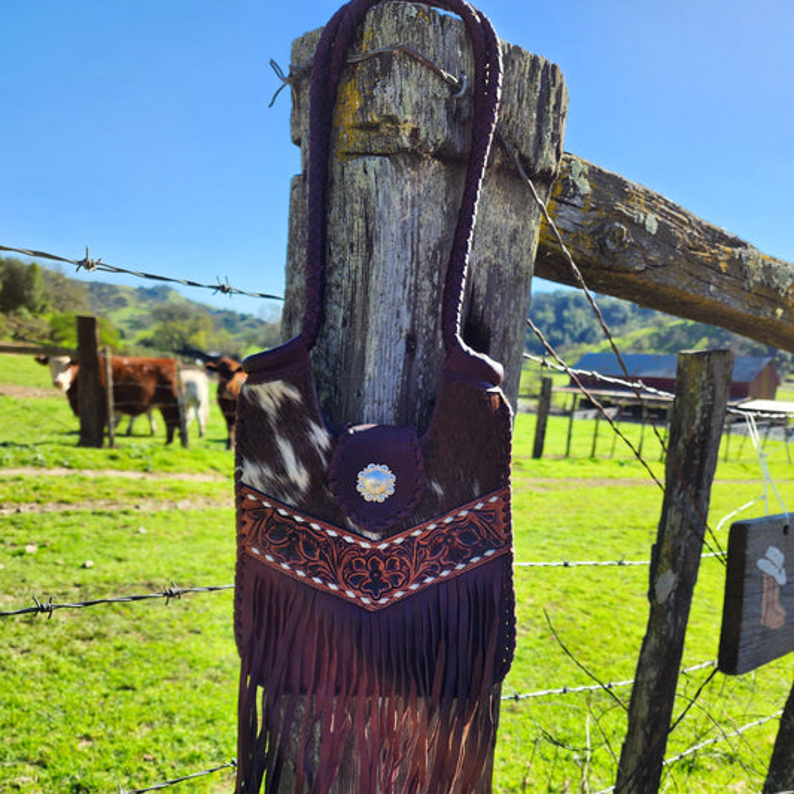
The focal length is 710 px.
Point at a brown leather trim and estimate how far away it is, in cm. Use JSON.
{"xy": [365, 556], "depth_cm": 67.6}
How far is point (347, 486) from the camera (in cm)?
67.7
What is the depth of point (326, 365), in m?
0.74
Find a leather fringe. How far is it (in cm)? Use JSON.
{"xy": [367, 685], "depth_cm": 67.7}
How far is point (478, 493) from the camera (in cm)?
70.6
